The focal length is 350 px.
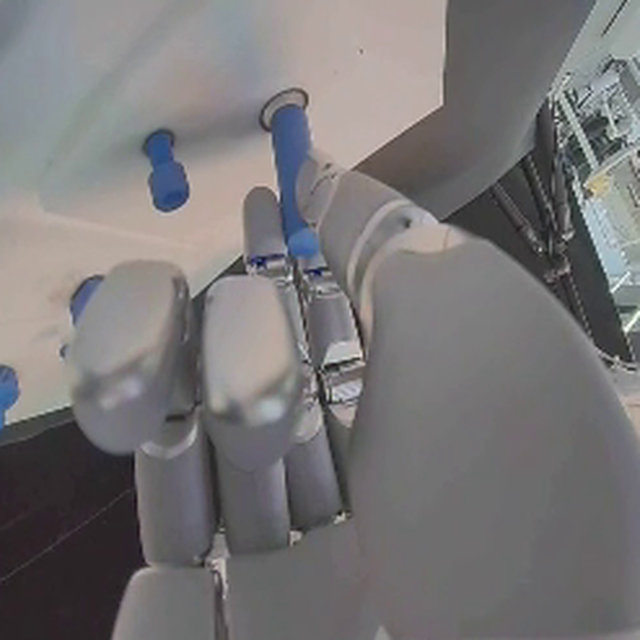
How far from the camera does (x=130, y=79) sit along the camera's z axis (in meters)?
0.090

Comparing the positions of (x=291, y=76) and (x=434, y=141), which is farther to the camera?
(x=434, y=141)

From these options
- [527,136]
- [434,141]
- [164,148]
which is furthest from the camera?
[527,136]

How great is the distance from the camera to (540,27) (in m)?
0.170

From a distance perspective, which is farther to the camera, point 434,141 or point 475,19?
point 434,141

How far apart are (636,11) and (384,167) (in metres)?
2.555

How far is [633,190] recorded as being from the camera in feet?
7.387

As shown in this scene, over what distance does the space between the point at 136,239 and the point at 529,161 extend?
0.698 metres

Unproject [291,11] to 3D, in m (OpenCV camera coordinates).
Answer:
(-0.014, -0.081, 0.100)

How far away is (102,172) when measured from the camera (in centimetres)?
11.3

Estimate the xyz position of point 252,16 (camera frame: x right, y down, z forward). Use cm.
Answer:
(-2.5, -7.4, 9.4)

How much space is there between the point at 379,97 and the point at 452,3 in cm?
5.5

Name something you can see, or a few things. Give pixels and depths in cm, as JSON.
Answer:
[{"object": "long blue pin", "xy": [291, 167], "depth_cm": 12.9}, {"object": "short blue peg", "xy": [167, 167], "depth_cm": 10.9}]

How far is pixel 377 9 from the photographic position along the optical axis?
0.115 metres

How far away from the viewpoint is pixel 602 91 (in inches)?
85.42

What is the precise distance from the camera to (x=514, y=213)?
22.81 inches

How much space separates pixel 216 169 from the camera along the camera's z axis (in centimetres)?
15.1
